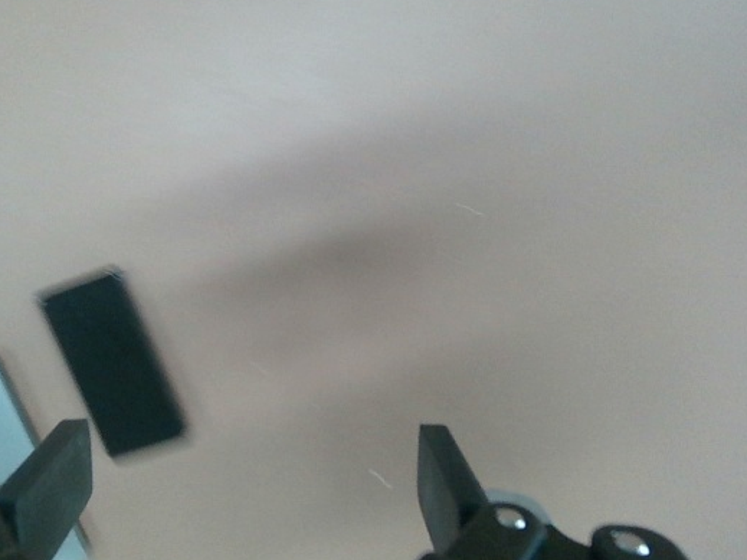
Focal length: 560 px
Estimate the phone at (x=111, y=362)'s real width, not how big it looks in the image. Use centimetres. No need to be exact. Don't use digits.
Eight centimetres
Need depth of the phone at (x=111, y=362) from the camera. Use centimetres. No need to be exact. Don't use digits.
Forty-six centimetres
